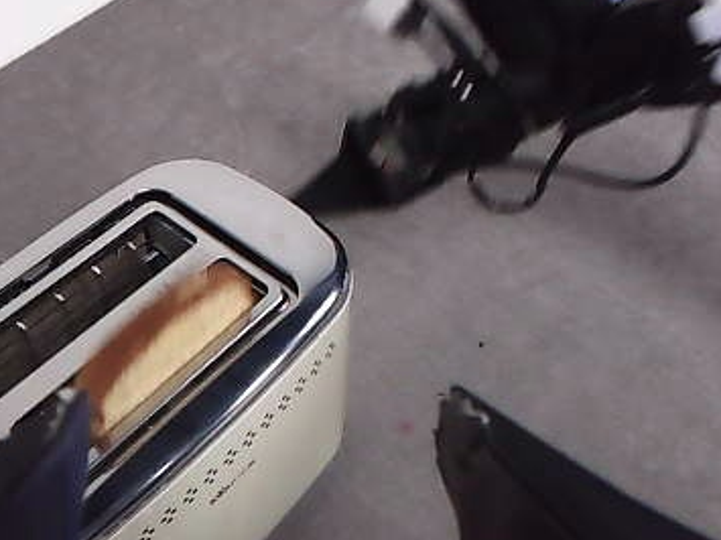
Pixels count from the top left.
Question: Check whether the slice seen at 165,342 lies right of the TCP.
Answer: No.

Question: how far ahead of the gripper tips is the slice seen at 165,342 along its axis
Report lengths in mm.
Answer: Around 273 millimeters.

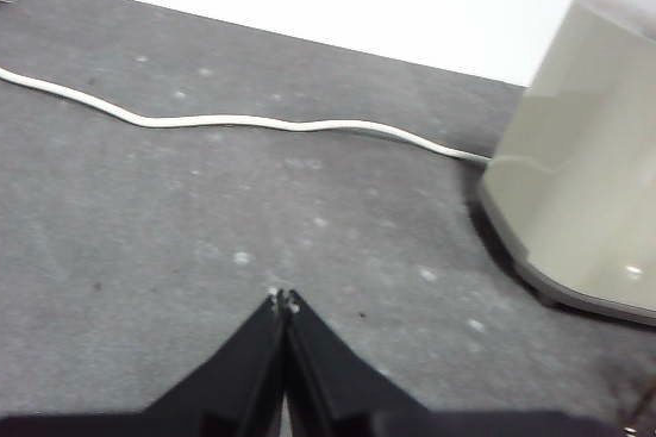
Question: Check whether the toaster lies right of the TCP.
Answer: Yes.

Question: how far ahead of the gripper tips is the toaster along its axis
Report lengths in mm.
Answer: Around 195 millimeters.

